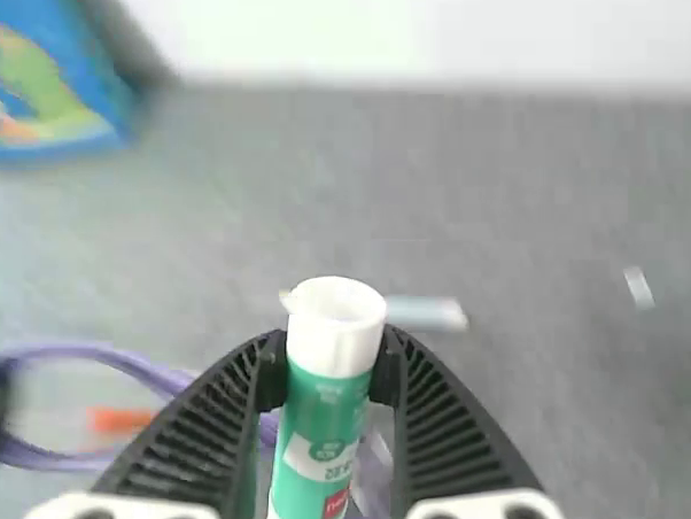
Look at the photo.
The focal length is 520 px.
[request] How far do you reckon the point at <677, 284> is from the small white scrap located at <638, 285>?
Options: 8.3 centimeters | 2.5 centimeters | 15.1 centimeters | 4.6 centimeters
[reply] 2.5 centimeters
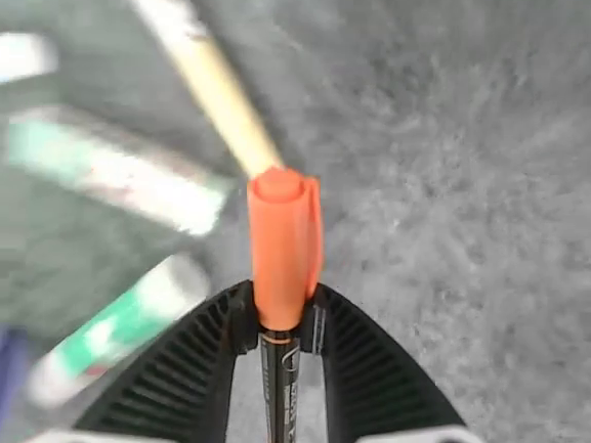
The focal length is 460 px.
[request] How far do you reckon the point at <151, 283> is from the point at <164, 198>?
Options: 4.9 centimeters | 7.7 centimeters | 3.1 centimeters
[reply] 3.1 centimeters
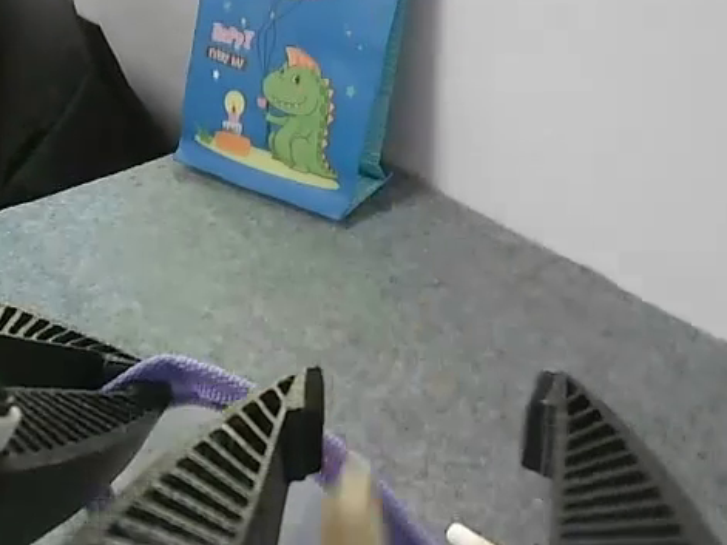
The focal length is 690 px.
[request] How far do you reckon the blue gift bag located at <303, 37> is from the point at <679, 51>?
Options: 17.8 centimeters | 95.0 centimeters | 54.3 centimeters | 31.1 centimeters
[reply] 31.1 centimeters
